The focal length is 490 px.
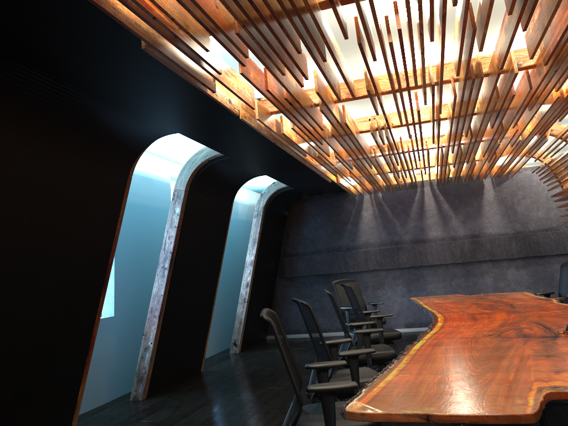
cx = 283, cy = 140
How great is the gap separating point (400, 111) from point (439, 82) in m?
0.83

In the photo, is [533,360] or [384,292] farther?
[384,292]

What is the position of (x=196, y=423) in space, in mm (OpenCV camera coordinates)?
(-911, 2956, 5072)

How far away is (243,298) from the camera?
376 inches

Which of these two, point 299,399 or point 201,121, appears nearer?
point 299,399

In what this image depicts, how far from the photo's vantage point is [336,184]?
990 centimetres

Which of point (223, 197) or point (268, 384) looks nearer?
point (268, 384)

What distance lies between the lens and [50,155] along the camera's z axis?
4.37 m

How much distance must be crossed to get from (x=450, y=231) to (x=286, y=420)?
315 inches

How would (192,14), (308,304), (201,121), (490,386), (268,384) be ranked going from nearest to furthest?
(490,386), (192,14), (308,304), (201,121), (268,384)

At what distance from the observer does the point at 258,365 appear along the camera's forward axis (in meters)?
7.87

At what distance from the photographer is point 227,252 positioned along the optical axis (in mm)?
10746

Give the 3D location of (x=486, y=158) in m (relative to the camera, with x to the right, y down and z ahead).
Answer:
(3.26, 0.30, 7.84)

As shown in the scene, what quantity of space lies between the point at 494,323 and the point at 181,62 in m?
3.69

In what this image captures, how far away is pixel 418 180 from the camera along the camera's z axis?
1070 cm

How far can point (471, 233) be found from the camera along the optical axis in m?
10.2

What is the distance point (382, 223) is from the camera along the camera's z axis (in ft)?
35.2

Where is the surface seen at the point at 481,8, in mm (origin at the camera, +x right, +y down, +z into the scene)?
(1319, -883, 3253)

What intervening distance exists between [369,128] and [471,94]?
1.78 meters

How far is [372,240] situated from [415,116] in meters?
5.27

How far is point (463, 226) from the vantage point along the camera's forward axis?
33.6 feet

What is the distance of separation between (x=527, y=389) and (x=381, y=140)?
3958 mm

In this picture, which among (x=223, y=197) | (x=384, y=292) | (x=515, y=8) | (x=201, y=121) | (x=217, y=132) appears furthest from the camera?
(x=384, y=292)
